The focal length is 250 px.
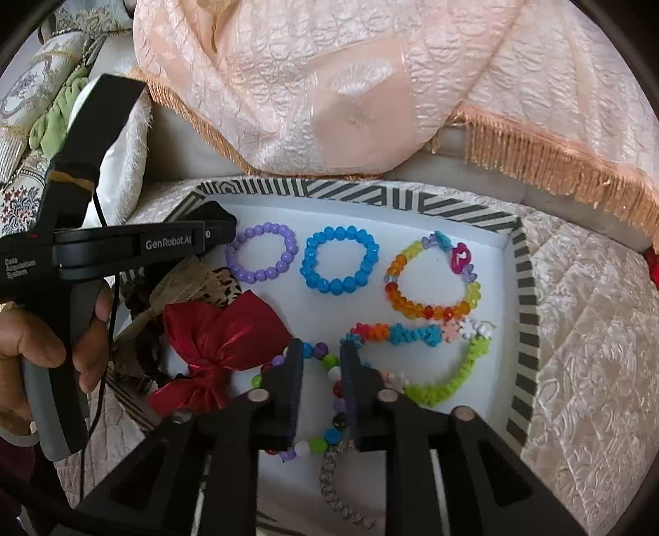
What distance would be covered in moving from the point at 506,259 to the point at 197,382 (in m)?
0.23

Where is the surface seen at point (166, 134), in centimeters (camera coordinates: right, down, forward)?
(-29.3, -28.4, 36.0)

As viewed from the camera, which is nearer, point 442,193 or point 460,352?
point 460,352

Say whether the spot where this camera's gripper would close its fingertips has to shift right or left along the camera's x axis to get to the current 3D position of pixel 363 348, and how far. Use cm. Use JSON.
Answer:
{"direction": "right", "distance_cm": 2.5}

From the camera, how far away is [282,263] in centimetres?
19.6

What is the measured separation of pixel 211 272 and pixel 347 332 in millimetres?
112

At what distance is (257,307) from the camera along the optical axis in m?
0.16

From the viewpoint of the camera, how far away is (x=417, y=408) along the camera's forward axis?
0.228 feet

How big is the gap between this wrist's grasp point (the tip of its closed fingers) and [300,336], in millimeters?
35

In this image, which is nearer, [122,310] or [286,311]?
[286,311]

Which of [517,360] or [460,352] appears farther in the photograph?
[460,352]

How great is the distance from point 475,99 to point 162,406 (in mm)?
320

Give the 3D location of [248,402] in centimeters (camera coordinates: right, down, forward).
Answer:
(-2.3, 3.9, 7.4)

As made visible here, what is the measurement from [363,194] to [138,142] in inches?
14.87

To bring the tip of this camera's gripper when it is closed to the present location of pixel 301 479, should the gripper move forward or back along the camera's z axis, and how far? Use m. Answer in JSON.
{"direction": "back", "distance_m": 0.022}

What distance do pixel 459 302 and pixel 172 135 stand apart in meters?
0.52

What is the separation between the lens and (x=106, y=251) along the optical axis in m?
0.07

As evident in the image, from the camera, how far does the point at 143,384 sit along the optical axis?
15.5 centimetres

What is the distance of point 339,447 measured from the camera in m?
0.11

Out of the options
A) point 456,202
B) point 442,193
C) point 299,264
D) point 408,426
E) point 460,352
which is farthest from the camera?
point 442,193

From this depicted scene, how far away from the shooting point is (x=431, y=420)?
0.221ft

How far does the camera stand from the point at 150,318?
0.527 ft

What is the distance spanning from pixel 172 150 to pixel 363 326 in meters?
0.50

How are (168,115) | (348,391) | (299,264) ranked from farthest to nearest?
(168,115) > (299,264) > (348,391)

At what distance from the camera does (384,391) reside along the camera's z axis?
0.262 ft

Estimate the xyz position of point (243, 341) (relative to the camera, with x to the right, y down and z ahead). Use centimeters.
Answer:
(-4.6, 3.6, 14.8)

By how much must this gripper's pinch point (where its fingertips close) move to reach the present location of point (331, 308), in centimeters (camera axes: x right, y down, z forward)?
(0.8, -1.9, 4.0)
